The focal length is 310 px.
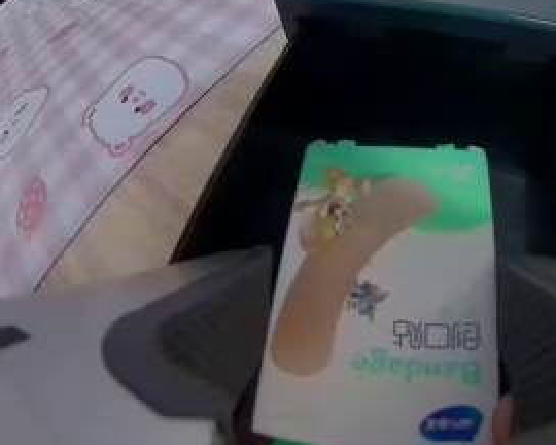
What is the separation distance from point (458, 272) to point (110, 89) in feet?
0.845

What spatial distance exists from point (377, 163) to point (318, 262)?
40 mm

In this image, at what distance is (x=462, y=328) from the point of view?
87 millimetres

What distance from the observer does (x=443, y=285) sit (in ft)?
0.303

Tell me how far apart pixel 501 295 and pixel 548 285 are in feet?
0.078

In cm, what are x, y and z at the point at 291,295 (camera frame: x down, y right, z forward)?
(2.4, 0.4, 10.9)

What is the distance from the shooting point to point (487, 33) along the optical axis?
7.6 cm

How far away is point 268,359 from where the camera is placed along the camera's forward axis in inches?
4.09

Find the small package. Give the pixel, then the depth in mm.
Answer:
(390, 275), 99 mm

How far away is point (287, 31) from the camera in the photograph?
0.122 meters

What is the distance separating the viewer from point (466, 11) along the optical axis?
7.3 cm

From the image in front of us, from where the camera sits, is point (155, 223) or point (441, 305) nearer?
point (441, 305)

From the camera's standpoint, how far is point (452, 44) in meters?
0.088

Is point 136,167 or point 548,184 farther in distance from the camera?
point 136,167

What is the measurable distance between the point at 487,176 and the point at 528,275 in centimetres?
4.0

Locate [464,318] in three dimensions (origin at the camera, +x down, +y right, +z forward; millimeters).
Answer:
(33, 53, 87)

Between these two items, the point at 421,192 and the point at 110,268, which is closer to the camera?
the point at 421,192

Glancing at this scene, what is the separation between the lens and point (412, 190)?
0.101 metres
